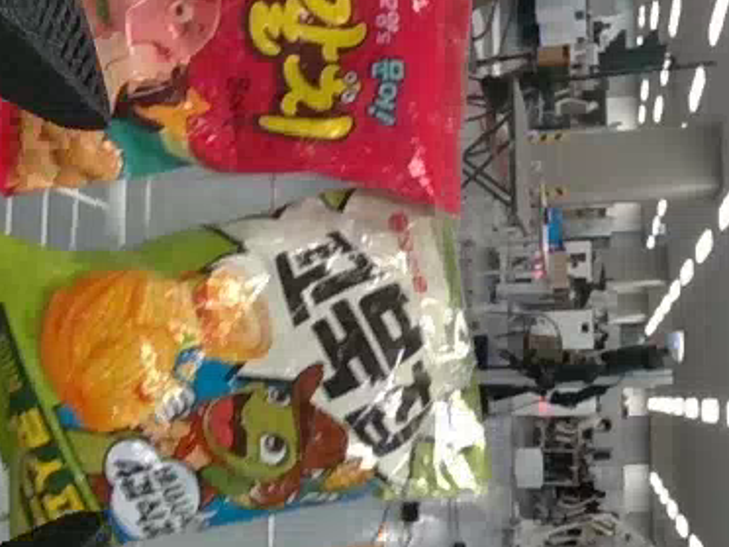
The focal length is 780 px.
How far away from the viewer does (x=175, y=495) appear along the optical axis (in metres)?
0.341

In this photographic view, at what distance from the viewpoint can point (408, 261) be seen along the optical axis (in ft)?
1.245

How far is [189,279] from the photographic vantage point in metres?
0.349

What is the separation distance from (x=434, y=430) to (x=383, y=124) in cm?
14.9

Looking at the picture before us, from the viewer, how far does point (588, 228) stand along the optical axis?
19.940 ft

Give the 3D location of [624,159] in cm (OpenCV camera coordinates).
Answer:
(203.3, -89.1, 597.1)

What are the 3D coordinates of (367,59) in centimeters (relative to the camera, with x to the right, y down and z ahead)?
(0.2, -10.0, 36.8)

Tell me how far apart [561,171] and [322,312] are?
19.537 ft

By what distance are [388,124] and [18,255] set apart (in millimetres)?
175

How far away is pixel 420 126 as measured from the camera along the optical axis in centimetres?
37.0

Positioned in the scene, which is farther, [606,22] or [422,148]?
[606,22]

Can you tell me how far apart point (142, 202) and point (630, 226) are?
6.041 m

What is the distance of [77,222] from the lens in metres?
0.438

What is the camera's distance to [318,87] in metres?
0.368

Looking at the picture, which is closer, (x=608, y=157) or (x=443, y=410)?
(x=443, y=410)

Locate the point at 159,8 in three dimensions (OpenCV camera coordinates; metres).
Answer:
(-0.090, -0.117, 0.356)

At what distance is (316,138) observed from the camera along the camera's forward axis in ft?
1.200

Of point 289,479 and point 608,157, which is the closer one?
point 289,479

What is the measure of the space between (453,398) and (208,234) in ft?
0.469

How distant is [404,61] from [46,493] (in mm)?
250

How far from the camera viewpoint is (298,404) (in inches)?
13.83
